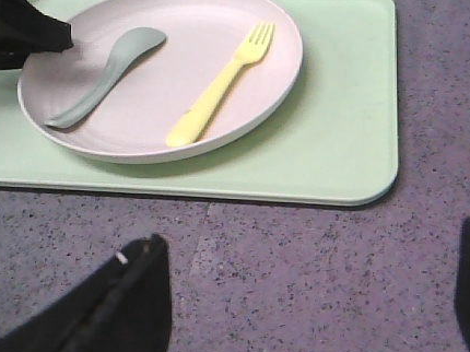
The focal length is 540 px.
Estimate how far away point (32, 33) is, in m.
0.410
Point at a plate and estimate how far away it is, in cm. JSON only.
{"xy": [207, 19], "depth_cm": 51.3}
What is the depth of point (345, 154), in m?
0.393
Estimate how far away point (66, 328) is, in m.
0.079
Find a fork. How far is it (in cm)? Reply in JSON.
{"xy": [250, 51], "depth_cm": 47.3}
